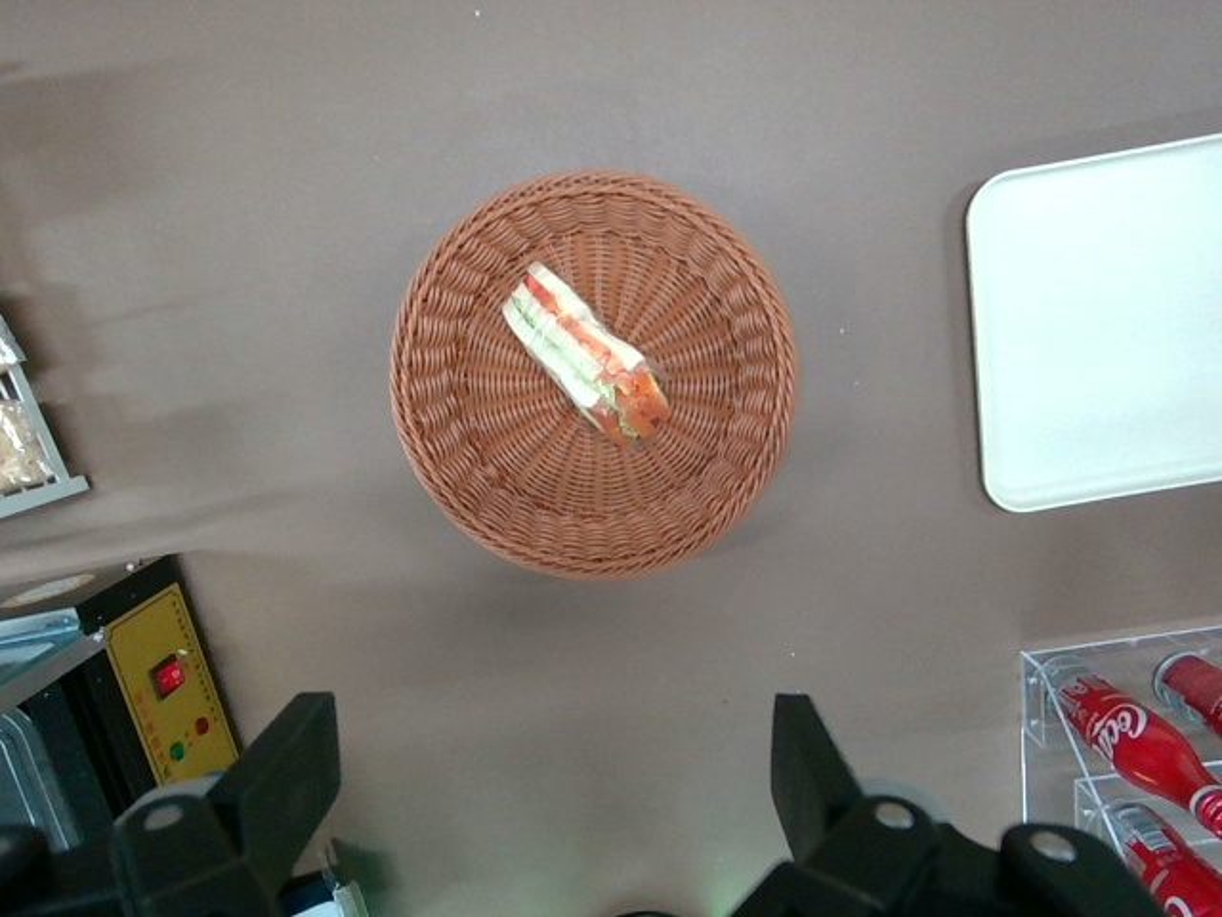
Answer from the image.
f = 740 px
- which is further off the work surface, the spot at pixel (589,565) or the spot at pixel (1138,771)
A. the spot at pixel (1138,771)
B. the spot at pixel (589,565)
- A. the spot at pixel (1138,771)
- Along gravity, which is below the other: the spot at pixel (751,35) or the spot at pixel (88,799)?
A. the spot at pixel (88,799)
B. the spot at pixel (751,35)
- B. the spot at pixel (751,35)
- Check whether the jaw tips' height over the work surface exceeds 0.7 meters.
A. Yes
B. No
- B. No
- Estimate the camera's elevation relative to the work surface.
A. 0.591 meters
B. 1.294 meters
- A. 0.591 meters
